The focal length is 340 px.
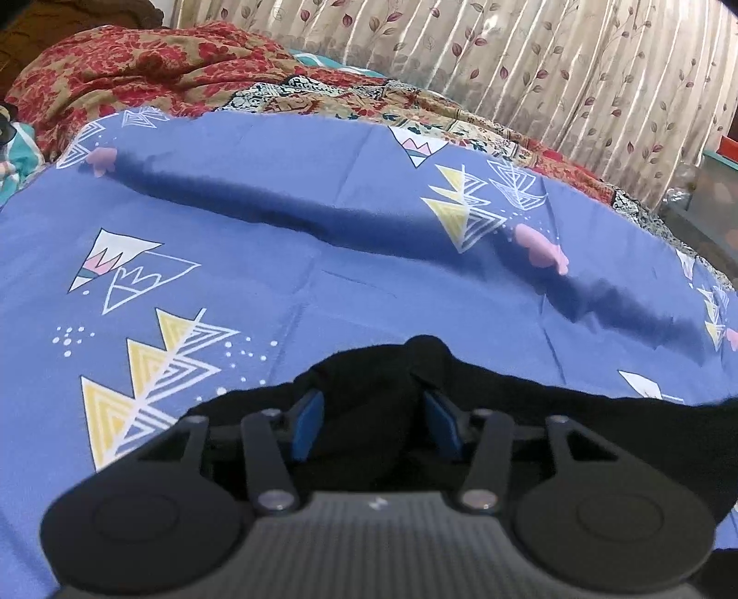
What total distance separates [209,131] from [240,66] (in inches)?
9.57

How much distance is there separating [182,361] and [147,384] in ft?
0.095

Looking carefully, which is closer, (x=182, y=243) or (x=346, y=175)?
(x=182, y=243)

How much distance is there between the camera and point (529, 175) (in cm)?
42.3

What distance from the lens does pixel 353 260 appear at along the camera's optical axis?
13.39 inches

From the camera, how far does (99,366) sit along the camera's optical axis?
16.3 cm

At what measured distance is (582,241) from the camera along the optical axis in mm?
386

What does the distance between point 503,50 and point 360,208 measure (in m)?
0.934

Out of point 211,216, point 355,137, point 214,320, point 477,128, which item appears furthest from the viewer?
point 477,128

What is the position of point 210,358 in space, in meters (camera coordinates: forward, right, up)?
(0.201, -0.107, -0.025)

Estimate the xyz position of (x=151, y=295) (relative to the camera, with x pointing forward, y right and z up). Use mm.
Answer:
(225, -176, 18)

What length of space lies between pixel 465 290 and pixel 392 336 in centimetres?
12.1

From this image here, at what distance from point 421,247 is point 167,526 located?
33.9 cm

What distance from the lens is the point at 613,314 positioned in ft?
1.244

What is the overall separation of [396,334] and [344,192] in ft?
0.552

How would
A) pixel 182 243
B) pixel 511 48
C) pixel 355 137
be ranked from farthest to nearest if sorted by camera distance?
pixel 511 48 > pixel 355 137 > pixel 182 243

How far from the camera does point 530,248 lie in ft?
1.167

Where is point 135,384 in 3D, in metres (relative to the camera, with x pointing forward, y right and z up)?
(0.166, -0.145, -0.039)

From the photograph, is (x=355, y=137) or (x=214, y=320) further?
(x=355, y=137)

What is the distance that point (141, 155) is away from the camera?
32.7 centimetres

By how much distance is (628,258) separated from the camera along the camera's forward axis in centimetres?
40.8

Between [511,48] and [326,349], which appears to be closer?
[326,349]

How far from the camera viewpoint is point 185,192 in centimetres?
33.3
